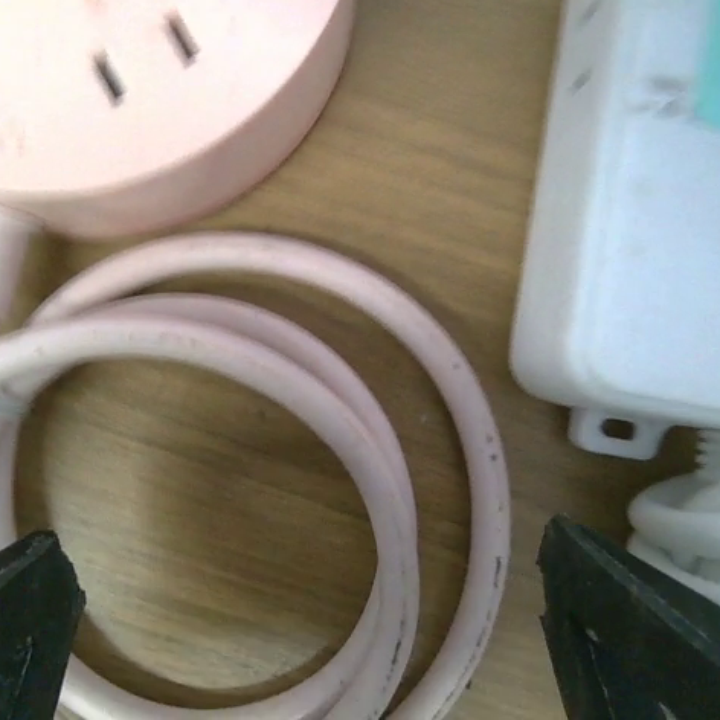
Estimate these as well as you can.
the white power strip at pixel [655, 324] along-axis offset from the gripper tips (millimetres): 9
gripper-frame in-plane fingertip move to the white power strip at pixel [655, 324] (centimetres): right by 5.1, up by 3.8
